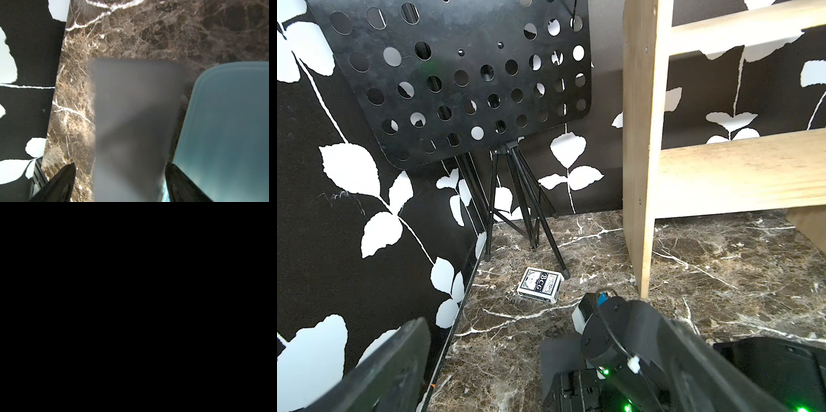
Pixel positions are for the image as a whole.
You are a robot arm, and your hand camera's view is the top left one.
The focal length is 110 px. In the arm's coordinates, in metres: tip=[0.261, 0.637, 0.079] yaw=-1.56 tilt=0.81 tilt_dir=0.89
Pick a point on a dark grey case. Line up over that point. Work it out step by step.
Dark grey case: pixel (133, 113)
Where the gripper would land: (146, 149)
Error right in the picture ≈ -0.018 m
Error up in the picture ≈ 0.039 m
Picture right, in the arm's axes = (cos(yaw), sin(yaw)) = (cos(-1.56), sin(-1.56)) = (0.011, -1.000)
Picture up, in the arm's axes = (-sin(yaw), cos(yaw)) = (1.000, 0.011)
Move = error right × picture right + error up × picture up = -0.018 × (0.011, -1.000) + 0.039 × (1.000, 0.011) = (0.039, 0.018) m
New position = tip + move = (0.261, 0.637) + (0.039, 0.018) = (0.300, 0.655) m
Length of the move = √(0.039² + 0.018²) = 0.043 m
Lined up before moving (within 0.02 m)? 0.043 ≥ 0.02, so no
